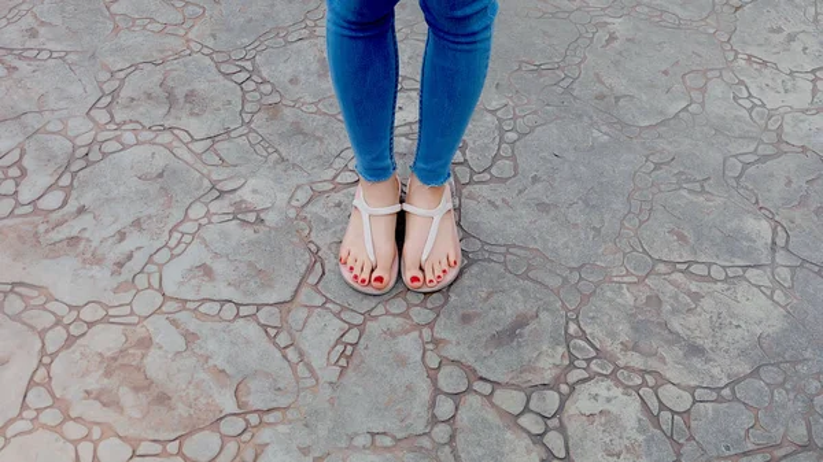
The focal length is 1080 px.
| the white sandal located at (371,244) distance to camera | 6 ft |
